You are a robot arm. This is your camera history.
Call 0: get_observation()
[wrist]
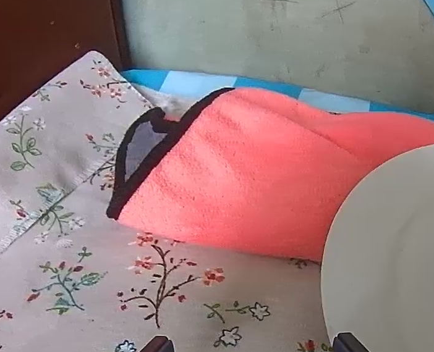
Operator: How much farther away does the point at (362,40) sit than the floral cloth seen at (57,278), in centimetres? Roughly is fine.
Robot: About 10 centimetres.
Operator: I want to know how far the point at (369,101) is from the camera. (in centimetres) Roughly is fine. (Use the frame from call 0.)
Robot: About 34 centimetres.
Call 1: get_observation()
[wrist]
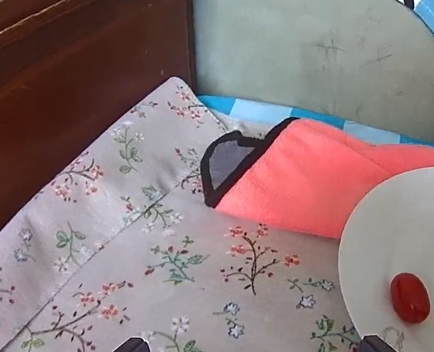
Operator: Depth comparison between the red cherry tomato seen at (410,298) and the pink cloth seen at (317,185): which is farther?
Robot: The pink cloth.
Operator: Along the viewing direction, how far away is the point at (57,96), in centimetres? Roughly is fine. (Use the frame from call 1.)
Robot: About 31 centimetres.
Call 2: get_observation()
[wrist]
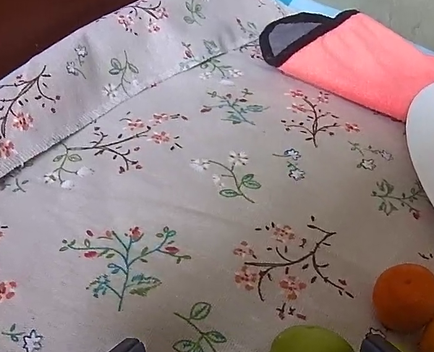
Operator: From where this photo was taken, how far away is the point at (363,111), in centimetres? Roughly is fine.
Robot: About 30 centimetres.
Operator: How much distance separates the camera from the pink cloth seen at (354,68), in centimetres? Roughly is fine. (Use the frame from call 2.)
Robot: About 30 centimetres.
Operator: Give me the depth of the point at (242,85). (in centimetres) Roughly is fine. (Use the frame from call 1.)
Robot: About 49 centimetres.
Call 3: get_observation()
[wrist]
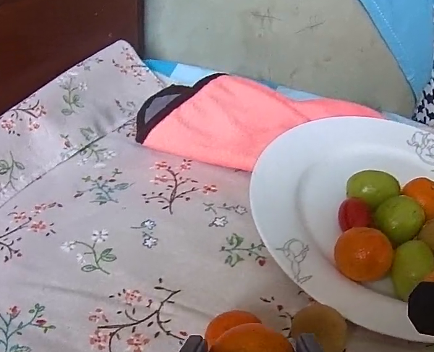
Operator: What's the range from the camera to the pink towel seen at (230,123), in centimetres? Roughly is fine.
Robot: About 35 centimetres.
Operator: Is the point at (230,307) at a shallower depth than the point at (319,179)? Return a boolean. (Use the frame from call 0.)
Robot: True
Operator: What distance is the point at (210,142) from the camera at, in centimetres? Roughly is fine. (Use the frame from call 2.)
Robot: About 26 centimetres.
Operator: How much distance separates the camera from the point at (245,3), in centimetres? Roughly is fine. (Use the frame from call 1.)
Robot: About 43 centimetres.
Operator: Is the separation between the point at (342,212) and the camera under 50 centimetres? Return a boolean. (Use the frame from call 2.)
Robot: True
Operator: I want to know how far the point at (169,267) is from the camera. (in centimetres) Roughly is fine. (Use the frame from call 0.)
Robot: About 22 centimetres.
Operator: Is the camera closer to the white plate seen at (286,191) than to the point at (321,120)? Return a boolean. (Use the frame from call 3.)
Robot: True
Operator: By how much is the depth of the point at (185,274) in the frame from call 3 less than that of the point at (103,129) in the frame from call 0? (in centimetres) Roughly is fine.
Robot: 7 centimetres.
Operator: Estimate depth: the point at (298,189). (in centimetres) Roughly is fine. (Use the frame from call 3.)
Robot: About 30 centimetres.
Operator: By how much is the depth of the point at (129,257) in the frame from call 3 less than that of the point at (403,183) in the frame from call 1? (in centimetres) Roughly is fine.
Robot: 4 centimetres.
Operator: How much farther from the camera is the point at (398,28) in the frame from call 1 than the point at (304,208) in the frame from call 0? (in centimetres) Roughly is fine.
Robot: 15 centimetres.
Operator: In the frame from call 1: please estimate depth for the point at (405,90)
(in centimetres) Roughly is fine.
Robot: About 40 centimetres.
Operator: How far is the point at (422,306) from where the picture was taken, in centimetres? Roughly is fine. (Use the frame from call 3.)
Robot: About 14 centimetres.
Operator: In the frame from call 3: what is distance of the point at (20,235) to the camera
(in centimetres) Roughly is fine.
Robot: About 28 centimetres.
